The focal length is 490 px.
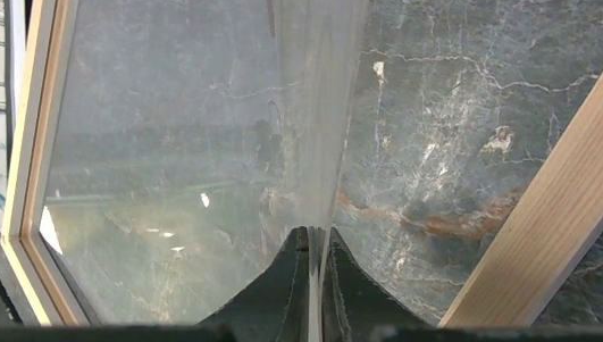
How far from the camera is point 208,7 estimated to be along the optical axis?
0.748ft

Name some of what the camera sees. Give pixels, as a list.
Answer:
- clear pane (182, 132)

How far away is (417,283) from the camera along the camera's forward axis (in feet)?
0.524

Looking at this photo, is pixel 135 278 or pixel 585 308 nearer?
pixel 585 308

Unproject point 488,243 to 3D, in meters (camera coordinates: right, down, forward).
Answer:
(0.055, 0.021, 0.142)

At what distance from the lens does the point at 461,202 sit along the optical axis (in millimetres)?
147

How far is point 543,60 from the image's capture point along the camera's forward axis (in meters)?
0.129

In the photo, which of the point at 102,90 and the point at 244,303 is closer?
the point at 244,303

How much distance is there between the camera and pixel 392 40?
0.529 feet

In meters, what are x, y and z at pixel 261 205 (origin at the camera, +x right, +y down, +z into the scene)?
(-0.017, 0.015, 0.210)

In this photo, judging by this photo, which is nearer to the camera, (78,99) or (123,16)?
(123,16)

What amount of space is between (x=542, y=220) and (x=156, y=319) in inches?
8.65

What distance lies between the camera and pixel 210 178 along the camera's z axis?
234 mm

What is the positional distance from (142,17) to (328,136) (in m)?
0.143

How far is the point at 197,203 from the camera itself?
0.243 meters

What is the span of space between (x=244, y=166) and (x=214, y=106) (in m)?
0.035

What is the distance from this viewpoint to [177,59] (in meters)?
0.248

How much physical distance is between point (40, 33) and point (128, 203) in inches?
5.03
